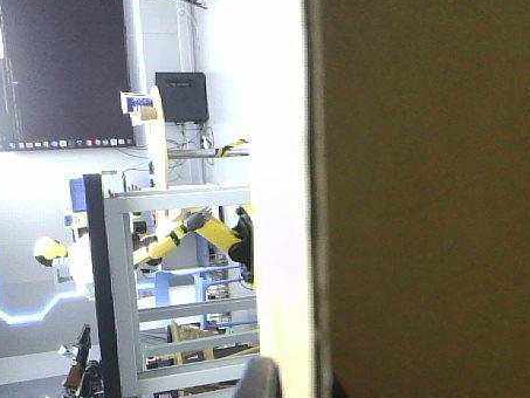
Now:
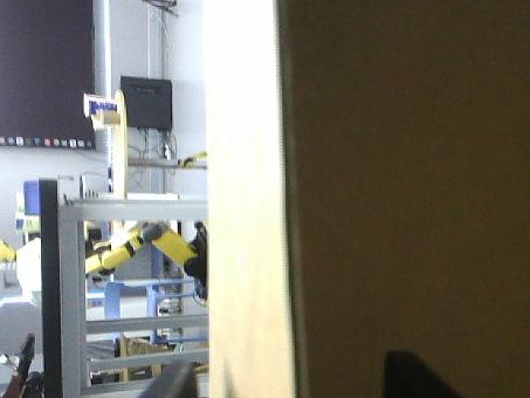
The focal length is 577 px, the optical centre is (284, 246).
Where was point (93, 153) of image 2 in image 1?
[133, 150]
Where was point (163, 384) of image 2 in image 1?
on the gripper
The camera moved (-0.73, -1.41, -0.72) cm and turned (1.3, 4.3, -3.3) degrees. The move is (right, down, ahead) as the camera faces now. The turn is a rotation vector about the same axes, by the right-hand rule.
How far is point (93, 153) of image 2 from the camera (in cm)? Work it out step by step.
Same point in image 1: (133, 150)
Lens distortion: small
Corrected for the turn = (133, 150) rotated by (-1.3, -4.3, 3.3) degrees = (92, 151)
Disparity in y = 151 - 153 = -2 px, too small to triangulate
Depth ≈ 481.2 cm
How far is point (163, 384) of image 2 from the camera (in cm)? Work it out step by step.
Same point in image 1: it moves with the camera, so can't triangulate
Depth ≈ 10.3 cm
